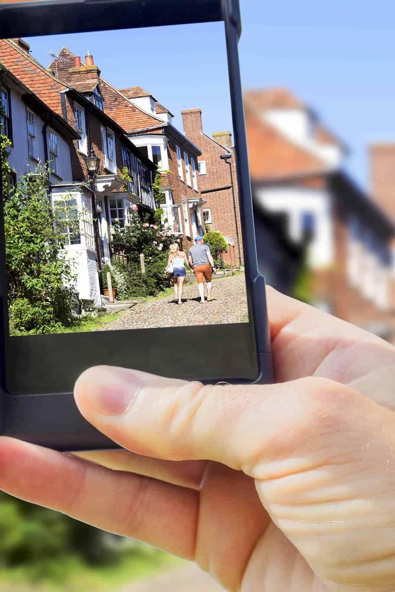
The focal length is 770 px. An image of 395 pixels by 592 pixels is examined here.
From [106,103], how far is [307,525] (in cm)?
52

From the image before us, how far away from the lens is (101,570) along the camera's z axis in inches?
168

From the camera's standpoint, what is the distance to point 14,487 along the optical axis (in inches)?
36.7

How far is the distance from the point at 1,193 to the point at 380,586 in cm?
61

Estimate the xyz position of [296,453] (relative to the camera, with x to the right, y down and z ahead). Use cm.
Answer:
(10, 16, 77)

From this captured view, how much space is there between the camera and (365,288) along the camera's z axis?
8171mm

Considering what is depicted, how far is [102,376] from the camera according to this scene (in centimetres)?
81

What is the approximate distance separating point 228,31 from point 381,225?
847 cm

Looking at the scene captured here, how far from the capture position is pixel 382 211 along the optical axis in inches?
355

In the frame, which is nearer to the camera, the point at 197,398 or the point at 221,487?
the point at 197,398

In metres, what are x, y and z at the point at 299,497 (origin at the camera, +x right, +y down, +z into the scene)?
(0.11, 0.21, 0.80)

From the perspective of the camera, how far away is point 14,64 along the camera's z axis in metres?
0.91

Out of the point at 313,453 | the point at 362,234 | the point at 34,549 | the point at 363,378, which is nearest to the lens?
the point at 313,453

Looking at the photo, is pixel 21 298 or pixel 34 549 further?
pixel 34 549

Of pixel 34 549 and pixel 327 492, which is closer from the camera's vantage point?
pixel 327 492

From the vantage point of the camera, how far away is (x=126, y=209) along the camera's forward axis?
87 cm

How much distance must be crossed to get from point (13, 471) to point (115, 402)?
202 mm

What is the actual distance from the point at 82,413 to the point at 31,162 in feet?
0.99

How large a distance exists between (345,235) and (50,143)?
6802 mm

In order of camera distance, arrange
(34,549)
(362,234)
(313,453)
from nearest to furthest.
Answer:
(313,453) → (34,549) → (362,234)

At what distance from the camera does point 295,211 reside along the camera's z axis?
20.7 ft

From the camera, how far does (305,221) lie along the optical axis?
6.34 metres

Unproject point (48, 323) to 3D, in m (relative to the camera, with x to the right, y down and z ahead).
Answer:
(-0.17, 0.03, 0.88)
